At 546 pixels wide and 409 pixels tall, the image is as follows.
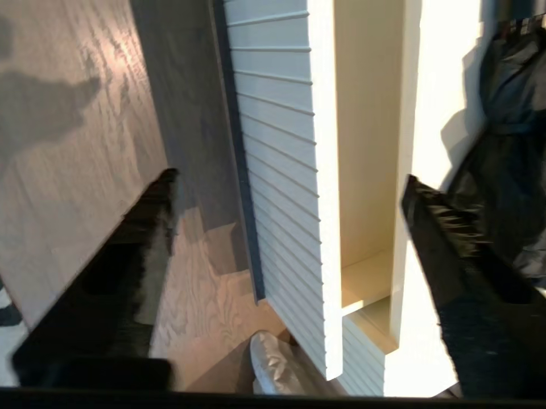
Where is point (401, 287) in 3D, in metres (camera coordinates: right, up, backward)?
(0.130, -0.084, -0.376)

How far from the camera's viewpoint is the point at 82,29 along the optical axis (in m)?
0.522

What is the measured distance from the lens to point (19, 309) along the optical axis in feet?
2.015

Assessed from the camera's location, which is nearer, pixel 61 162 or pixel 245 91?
pixel 245 91

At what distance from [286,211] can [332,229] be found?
5.7 cm

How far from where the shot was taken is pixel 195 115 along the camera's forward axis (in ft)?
2.095

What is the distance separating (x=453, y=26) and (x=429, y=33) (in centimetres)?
2.3

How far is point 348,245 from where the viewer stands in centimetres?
47.7

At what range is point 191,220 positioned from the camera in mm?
704

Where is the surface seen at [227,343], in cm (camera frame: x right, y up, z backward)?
(-10.7, -32.7, -85.3)

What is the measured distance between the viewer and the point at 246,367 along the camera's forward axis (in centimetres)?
90.6

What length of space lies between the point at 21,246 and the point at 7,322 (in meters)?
0.143

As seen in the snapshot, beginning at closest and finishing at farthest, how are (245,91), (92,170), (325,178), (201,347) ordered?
(325,178) → (245,91) → (92,170) → (201,347)

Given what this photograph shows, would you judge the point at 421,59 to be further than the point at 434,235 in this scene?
Yes

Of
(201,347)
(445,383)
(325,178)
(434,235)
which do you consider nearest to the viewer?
(434,235)

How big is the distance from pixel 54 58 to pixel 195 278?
0.461 meters

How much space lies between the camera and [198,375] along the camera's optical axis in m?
0.846

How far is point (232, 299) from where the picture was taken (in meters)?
0.814

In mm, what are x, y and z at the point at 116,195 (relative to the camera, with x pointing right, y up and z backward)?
(-270, 16, -625)

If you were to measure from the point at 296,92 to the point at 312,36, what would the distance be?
0.139 ft

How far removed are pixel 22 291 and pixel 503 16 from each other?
29.22 inches

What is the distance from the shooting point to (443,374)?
0.479 meters

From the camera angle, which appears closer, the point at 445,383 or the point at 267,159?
the point at 267,159
